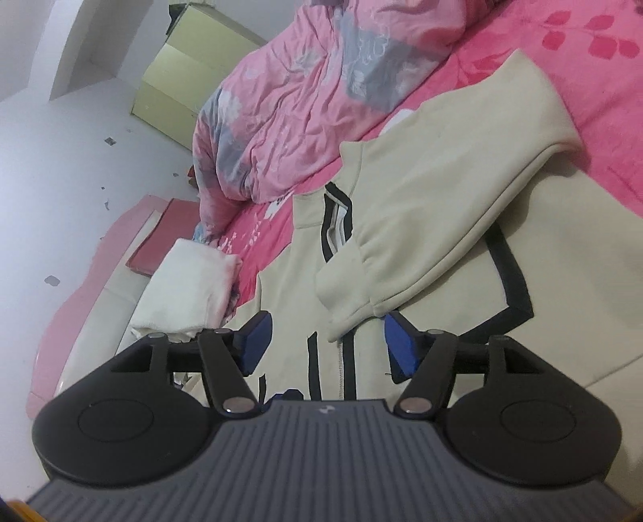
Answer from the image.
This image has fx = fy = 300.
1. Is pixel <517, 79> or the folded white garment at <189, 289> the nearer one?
pixel <517, 79>
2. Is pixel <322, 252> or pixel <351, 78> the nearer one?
pixel <322, 252>
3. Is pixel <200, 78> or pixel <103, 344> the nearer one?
pixel <103, 344>
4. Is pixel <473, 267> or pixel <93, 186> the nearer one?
pixel <473, 267>
